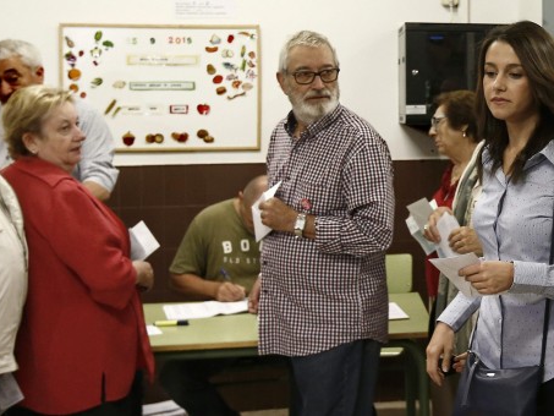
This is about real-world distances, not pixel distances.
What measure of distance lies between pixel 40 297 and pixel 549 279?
160 cm

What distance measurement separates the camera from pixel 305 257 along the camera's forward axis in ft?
10.5

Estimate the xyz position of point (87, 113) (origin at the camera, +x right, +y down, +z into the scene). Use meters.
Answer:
(-0.86, -0.43, 4.14)

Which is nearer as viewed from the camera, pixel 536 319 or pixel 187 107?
pixel 536 319

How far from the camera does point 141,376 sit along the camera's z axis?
3.35m

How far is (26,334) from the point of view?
2.96 m

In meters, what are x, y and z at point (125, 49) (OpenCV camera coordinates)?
(-0.85, -0.89, 5.14)

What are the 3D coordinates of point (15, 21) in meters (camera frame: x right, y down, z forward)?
(-1.44, -1.03, 5.03)

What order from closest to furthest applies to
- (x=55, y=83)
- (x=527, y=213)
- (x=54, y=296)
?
(x=527, y=213) → (x=54, y=296) → (x=55, y=83)

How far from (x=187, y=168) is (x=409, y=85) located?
135 centimetres

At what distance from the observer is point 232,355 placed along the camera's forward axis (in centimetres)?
359

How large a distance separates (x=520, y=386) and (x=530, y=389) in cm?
2

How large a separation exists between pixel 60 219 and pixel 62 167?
0.27 meters

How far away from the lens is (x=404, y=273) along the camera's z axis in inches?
184

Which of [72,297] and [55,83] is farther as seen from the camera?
[55,83]

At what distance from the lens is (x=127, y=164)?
518cm

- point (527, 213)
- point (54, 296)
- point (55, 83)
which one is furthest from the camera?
point (55, 83)

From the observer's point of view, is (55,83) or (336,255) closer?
(336,255)

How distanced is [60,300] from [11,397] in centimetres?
34

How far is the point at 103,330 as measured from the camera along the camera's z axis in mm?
3009

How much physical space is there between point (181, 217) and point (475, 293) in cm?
314

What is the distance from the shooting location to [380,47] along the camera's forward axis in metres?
5.36

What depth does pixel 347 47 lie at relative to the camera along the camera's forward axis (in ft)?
17.5
